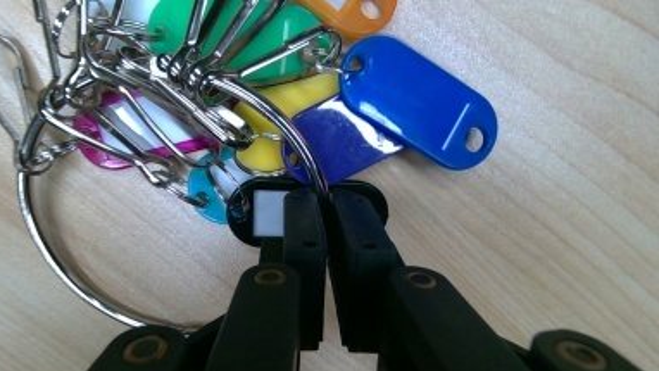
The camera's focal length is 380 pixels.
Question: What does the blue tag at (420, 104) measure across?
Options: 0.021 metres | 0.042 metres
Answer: 0.021 metres

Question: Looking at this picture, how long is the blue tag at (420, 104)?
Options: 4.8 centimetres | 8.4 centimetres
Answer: 4.8 centimetres

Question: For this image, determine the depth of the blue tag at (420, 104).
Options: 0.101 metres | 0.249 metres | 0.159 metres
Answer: 0.101 metres

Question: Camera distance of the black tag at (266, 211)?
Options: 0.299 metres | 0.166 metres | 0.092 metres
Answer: 0.092 metres

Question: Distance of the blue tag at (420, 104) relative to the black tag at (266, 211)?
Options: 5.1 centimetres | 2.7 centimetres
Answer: 5.1 centimetres

